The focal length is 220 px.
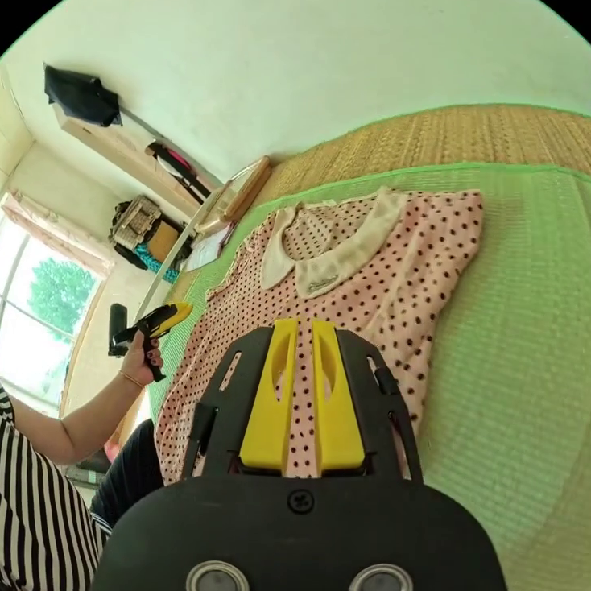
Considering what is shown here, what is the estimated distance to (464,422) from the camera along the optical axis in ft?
0.446

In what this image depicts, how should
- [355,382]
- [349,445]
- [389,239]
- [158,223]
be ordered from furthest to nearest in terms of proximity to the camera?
[158,223], [389,239], [355,382], [349,445]

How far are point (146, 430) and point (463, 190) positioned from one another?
826 millimetres

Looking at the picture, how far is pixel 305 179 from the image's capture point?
60.0 centimetres

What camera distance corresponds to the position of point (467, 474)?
10.9 cm

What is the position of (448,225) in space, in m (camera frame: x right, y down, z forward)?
(0.177, -0.088, 0.225)

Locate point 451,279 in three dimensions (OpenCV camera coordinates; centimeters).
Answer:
(16.0, -2.1, 20.0)

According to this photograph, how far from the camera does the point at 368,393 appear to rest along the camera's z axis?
73 mm

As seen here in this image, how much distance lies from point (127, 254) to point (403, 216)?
311.0cm

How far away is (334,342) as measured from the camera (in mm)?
100

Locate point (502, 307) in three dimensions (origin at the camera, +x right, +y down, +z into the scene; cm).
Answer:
(19.6, 0.4, 15.9)

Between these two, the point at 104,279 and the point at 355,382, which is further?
the point at 104,279

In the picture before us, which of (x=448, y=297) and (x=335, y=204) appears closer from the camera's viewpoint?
(x=448, y=297)

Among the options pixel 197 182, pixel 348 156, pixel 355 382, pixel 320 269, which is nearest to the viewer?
pixel 355 382

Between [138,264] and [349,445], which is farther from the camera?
[138,264]

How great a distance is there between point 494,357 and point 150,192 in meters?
2.568

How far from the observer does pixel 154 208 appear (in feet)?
6.693

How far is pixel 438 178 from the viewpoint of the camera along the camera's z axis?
289 mm

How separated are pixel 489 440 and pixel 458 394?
5.0 cm

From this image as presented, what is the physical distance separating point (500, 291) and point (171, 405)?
613 millimetres

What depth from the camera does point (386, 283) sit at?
264mm

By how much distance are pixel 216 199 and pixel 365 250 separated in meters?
0.971

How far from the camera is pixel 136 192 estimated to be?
1931 millimetres
